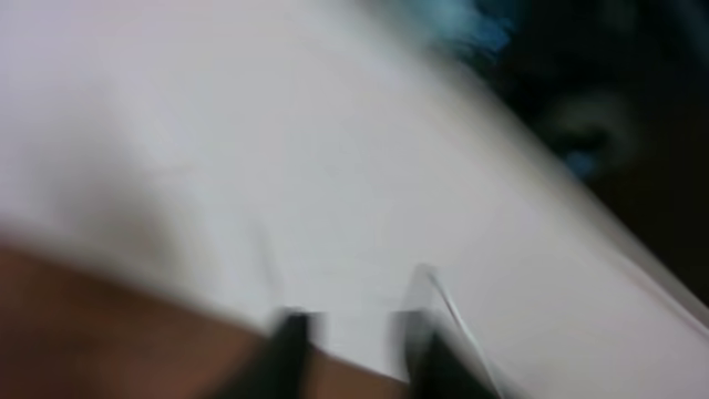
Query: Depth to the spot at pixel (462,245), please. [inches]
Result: Depth: 15.2 inches.
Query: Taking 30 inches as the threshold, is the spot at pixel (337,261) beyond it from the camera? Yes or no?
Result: No.
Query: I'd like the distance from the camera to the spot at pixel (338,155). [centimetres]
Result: That's 31.6 centimetres.
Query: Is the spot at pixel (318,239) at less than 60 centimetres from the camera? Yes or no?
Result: Yes.
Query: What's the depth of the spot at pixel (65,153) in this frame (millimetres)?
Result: Approximately 312 millimetres.
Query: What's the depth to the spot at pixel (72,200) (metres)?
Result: Close to 0.344 metres.
